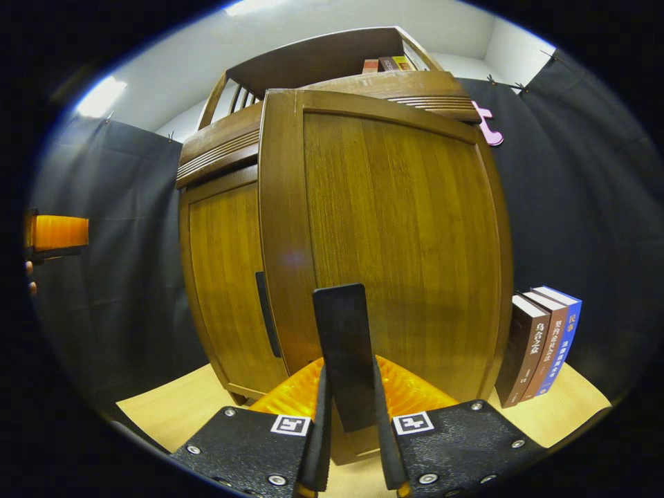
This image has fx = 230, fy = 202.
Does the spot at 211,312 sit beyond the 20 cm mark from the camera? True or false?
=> True
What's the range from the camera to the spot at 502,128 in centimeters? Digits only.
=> 60.5
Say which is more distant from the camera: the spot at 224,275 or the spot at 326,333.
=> spot at 224,275
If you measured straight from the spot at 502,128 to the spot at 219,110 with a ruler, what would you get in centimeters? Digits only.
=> 183.6
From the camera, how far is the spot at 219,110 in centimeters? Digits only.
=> 122.4
